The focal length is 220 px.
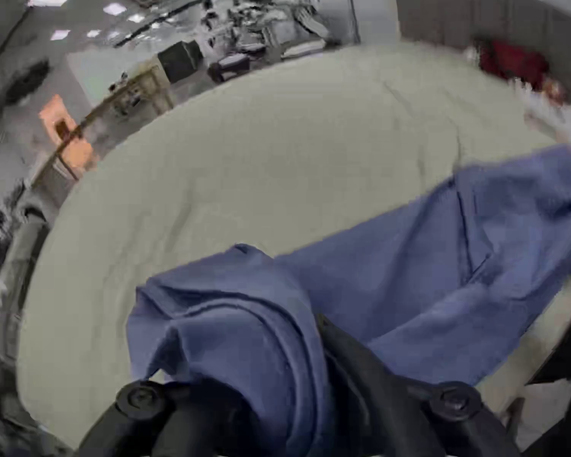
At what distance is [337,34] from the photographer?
2.540 m

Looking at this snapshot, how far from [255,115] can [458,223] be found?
393mm

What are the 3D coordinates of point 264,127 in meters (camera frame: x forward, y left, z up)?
(0.342, 0.038, 0.172)

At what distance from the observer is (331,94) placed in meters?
0.367

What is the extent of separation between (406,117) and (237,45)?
16.511 ft

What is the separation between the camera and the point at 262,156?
0.286 meters

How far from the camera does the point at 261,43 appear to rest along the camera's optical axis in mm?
3439

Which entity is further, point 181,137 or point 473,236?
point 181,137

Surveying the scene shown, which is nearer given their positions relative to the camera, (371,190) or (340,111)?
(371,190)

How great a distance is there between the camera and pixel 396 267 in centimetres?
16.3

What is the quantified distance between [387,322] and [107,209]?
1.755 feet

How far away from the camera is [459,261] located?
0.151 metres

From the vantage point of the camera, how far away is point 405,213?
17.7 centimetres

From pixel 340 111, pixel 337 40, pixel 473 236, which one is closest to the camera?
pixel 473 236

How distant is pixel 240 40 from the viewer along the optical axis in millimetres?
3368

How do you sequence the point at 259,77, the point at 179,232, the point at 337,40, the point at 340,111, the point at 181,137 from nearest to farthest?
the point at 179,232, the point at 340,111, the point at 181,137, the point at 259,77, the point at 337,40

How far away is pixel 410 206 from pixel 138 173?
52.9 centimetres

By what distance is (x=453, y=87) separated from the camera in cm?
29.2

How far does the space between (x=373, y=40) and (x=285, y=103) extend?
9.836 feet

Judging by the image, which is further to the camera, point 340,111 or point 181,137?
point 181,137

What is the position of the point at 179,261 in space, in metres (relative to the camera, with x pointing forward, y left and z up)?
(0.214, 0.113, -0.036)

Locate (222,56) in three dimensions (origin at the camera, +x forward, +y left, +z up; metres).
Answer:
(2.825, 1.126, 2.890)

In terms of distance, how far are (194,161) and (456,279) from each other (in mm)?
397
